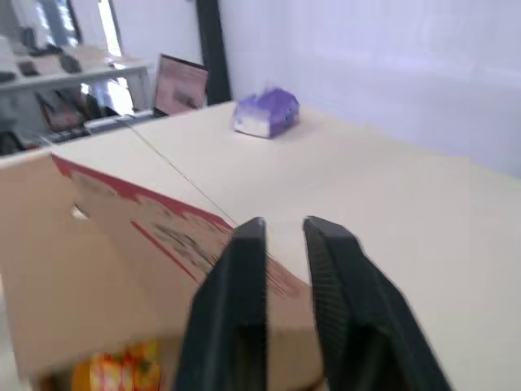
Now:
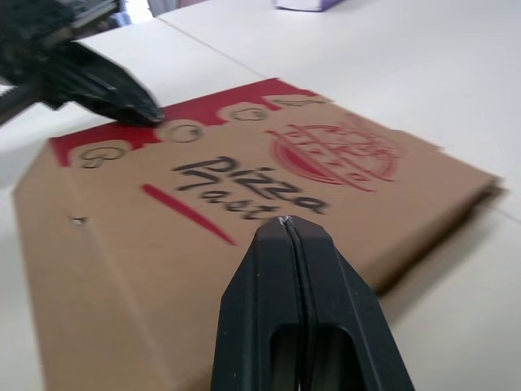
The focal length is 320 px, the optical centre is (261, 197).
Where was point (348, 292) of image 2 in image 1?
on the gripper
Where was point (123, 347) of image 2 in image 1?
out of view
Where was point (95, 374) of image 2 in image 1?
out of view
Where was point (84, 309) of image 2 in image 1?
out of view
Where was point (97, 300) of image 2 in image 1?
out of view
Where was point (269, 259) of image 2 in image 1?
on the gripper
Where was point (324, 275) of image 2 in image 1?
on the gripper
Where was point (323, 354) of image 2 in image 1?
on the gripper
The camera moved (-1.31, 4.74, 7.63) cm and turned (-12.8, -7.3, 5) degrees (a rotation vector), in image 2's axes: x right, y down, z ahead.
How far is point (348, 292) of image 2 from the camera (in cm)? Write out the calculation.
Same point in image 1: it moves with the camera, so can't triangulate
Depth ≈ 6.4 cm
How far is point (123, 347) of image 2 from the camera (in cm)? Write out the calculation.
Same point in image 1: out of view, so can't triangulate
Depth ≈ 9.0 cm
